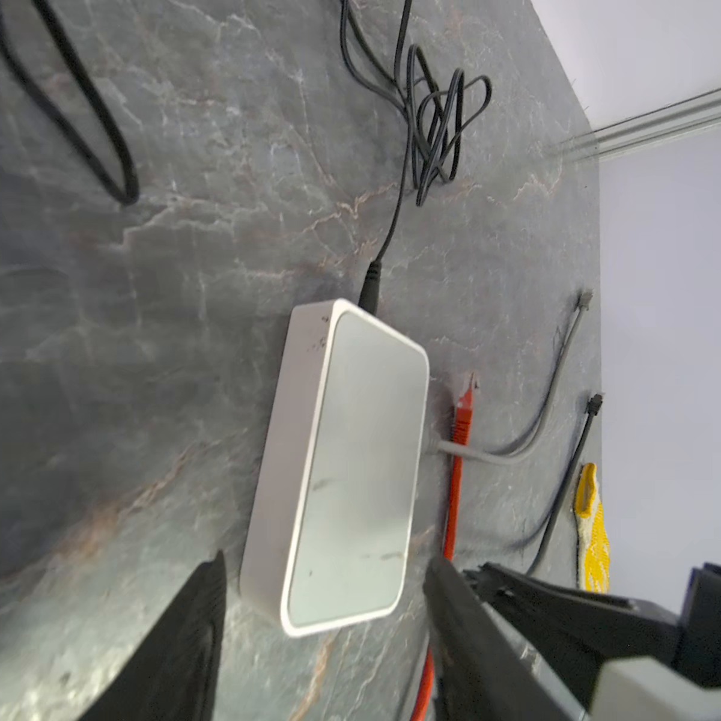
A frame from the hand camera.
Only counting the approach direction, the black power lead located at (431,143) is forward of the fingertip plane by 18.9 centimetres.
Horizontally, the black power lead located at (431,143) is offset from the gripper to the right.
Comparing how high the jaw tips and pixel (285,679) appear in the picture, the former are higher.
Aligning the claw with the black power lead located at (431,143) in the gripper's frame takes 6.7 centimetres to the right and 8.5 centimetres up.
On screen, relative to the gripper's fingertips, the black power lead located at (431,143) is higher.
